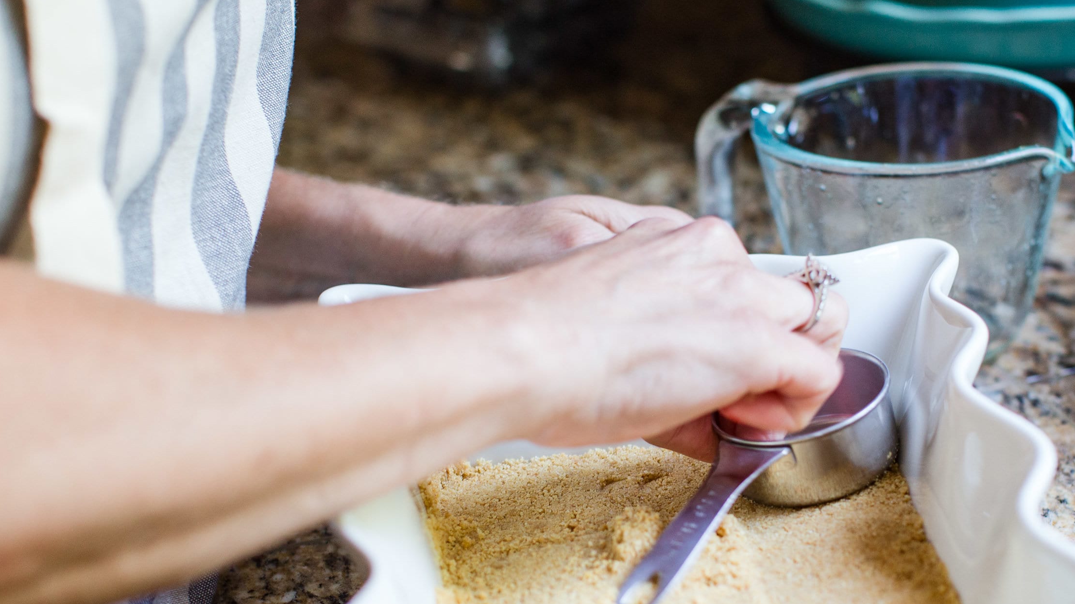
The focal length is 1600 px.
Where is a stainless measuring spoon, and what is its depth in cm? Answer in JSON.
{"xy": [777, 473], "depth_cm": 59.6}
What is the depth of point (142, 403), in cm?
42.2
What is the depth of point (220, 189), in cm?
60.4
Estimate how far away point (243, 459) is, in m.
0.435
